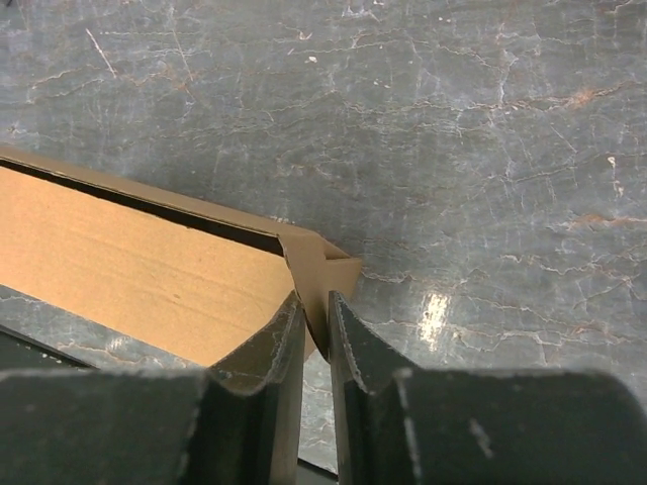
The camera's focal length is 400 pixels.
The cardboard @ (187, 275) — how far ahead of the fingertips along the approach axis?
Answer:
Approximately 0.026 m.
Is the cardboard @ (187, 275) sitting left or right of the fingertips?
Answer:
Left, judging by the image.
